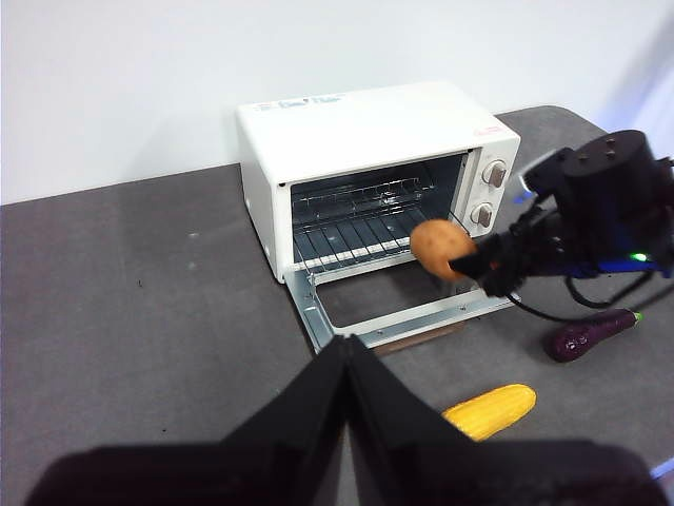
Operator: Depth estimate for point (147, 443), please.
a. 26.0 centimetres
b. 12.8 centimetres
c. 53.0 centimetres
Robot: c
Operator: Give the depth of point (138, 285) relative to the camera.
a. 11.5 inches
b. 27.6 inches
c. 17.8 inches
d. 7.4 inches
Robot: b
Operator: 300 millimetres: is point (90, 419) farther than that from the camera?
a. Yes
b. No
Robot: a
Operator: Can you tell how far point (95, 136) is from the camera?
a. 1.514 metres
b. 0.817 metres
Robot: b
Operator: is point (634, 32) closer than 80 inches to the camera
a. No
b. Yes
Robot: b
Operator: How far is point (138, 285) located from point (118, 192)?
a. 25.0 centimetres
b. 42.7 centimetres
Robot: a
